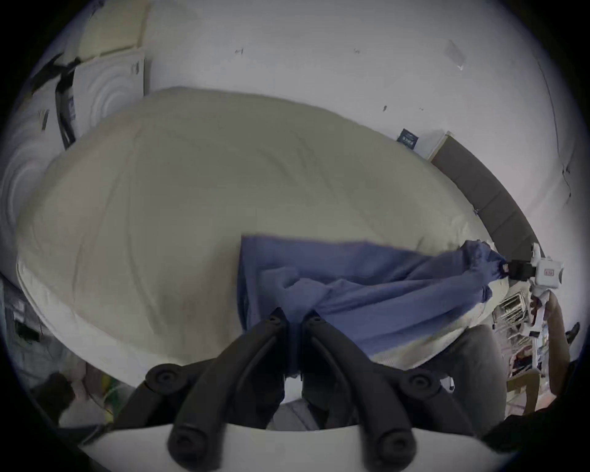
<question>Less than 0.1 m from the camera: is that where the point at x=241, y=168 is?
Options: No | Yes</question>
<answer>No</answer>
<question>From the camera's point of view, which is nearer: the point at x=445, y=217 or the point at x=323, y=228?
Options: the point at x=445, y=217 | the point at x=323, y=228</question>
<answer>the point at x=323, y=228</answer>
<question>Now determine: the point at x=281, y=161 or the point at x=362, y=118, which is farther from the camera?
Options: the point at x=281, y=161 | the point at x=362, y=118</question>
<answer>the point at x=362, y=118</answer>
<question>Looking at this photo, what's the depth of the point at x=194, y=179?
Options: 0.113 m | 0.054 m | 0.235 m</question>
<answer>0.235 m</answer>
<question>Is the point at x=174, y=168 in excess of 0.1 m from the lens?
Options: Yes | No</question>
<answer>Yes</answer>
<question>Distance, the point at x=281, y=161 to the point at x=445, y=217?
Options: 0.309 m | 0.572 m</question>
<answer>0.572 m</answer>
